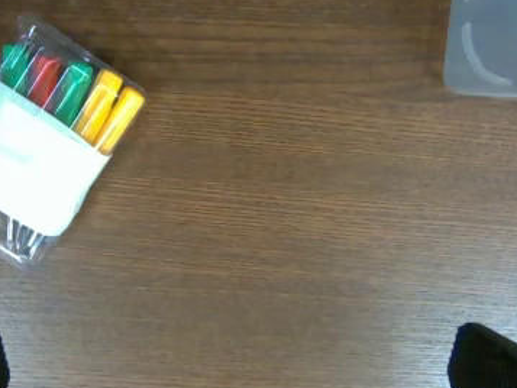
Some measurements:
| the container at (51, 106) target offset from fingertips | 85 mm to the left; 8 mm up; 145 mm forward. |
